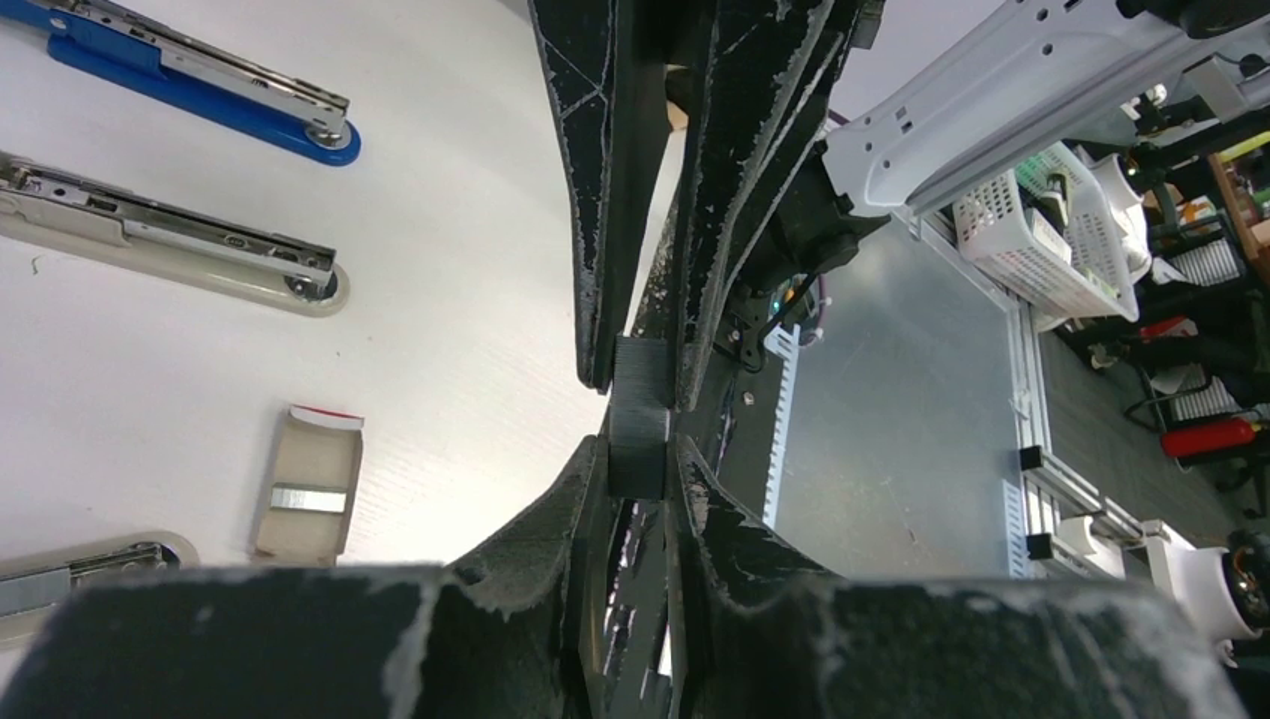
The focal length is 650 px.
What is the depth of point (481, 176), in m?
0.474
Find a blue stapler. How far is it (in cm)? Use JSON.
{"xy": [125, 48], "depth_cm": 33.9}
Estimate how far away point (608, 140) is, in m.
0.105
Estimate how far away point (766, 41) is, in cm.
9.4
